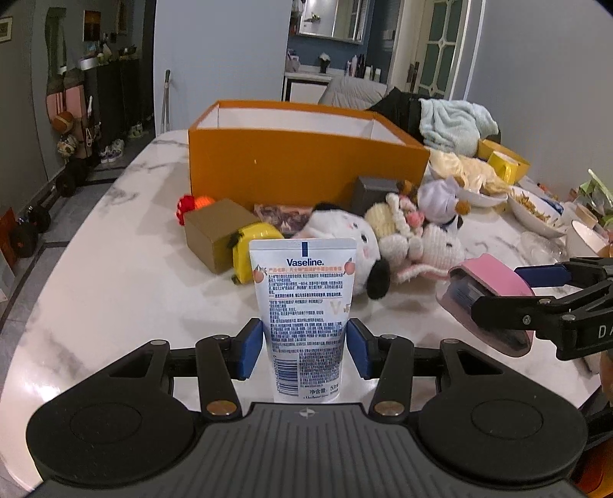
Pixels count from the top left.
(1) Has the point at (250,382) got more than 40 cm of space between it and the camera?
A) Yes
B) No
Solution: B)
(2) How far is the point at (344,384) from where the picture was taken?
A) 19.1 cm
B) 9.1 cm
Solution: A)
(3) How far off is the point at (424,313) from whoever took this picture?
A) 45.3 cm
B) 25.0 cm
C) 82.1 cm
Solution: B)
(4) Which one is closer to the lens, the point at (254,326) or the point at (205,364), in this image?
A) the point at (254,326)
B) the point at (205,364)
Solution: B)
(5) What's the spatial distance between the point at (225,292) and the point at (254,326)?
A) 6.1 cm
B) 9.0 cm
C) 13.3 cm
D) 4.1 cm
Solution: C)
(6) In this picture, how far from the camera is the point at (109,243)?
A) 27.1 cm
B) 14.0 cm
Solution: A)
